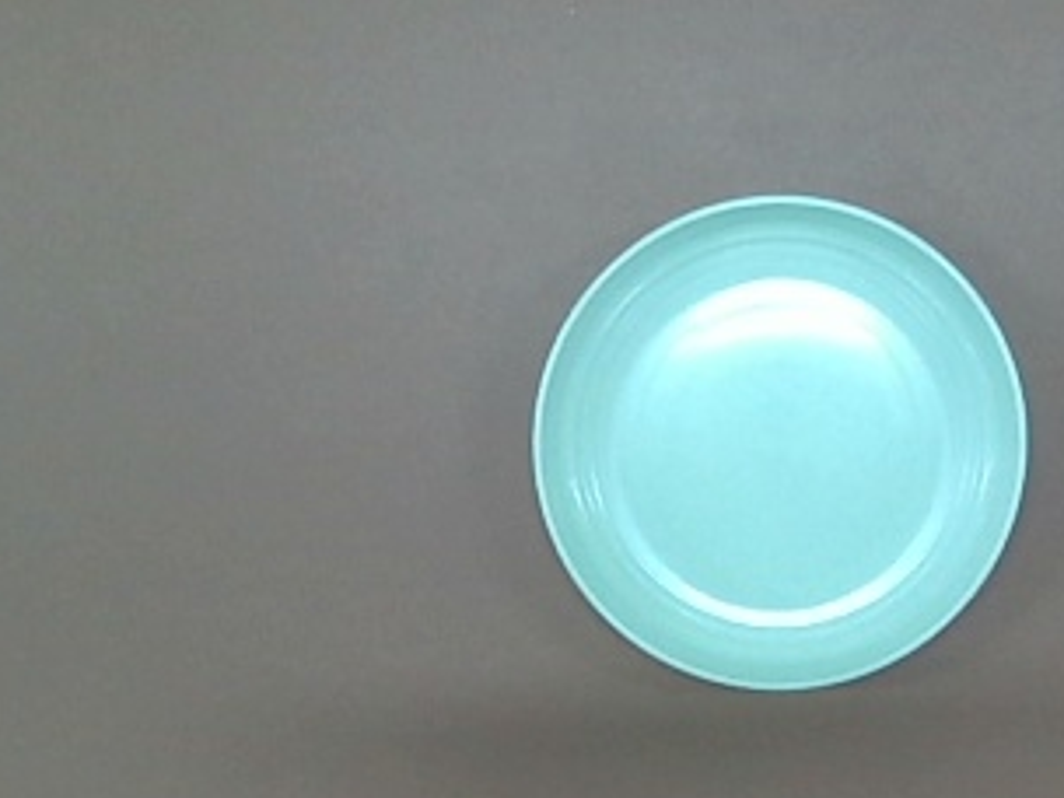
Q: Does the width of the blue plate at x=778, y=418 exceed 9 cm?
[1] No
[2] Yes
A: 2
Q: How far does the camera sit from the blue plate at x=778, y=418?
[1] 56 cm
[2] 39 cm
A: 1
